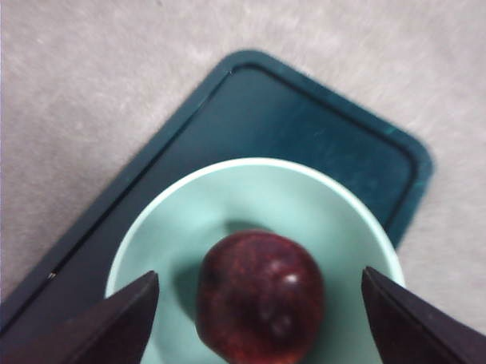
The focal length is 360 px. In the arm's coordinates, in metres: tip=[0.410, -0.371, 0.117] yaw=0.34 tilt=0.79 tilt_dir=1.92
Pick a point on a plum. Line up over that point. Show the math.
Plum: at (261, 300)
Spot straight below the gripper: (265, 292)
Error right in the picture ≈ -0.002 m
Error up in the picture ≈ -0.003 m
Picture right, in the arm's axes = (cos(yaw), sin(yaw)) = (cos(0.34), sin(0.34)) = (0.943, 0.333)
Picture up, in the arm's axes = (-sin(yaw), cos(yaw)) = (-0.333, 0.943)
Move = error right × picture right + error up × picture up = -0.002 × (0.943, 0.333) + (-0.003) × (-0.333, 0.943) = (-0.001, -0.003) m
Goal = tip + move = (0.410, -0.371) + (-0.001, -0.003) = (0.409, -0.374) m
Length of the move = √((-0.001)² + (-0.003)²) = 0.003 m
Lined up before moving (within 0.02 m)? 0.003 < 0.02, so yes
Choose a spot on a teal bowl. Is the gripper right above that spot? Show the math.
Teal bowl: at (336, 224)
Spot straight below the gripper: (265, 292)
Error right in the picture ≈ 0.037 m
Error up in the picture ≈ 0.038 m
Picture right, in the arm's axes = (cos(yaw), sin(yaw)) = (cos(0.34), sin(0.34)) = (0.943, 0.333)
Picture up, in the arm's axes = (-sin(yaw), cos(yaw)) = (-0.333, 0.943)
Move = error right × picture right + error up × picture up = 0.037 × (0.943, 0.333) + 0.038 × (-0.333, 0.943) = (0.022, 0.048) m
Goal = tip + move = (0.410, -0.371) + (0.022, 0.048) = (0.432, -0.323) m
Length of the move = √(0.022² + 0.048²) = 0.053 m
Lined up (within 0.02 m)? 0.053 ≥ 0.02, so no
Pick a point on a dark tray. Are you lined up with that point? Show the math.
Dark tray: at (280, 112)
Spot straight below the gripper: (265, 292)
Error right in the picture ≈ 0.011 m
Error up in the picture ≈ 0.130 m
Picture right, in the arm's axes = (cos(yaw), sin(yaw)) = (cos(0.34), sin(0.34)) = (0.943, 0.333)
Picture up, in the arm's axes = (-sin(yaw), cos(yaw)) = (-0.333, 0.943)
Move = error right × picture right + error up × picture up = 0.011 × (0.943, 0.333) + 0.130 × (-0.333, 0.943) = (-0.033, 0.126) m
Goal = tip + move = (0.410, -0.371) + (-0.033, 0.126) = (0.377, -0.245) m
Length of the move = √((-0.033)² + 0.126²) = 0.130 m
Lined up (within 0.02 m)? 0.130 ≥ 0.02, so no
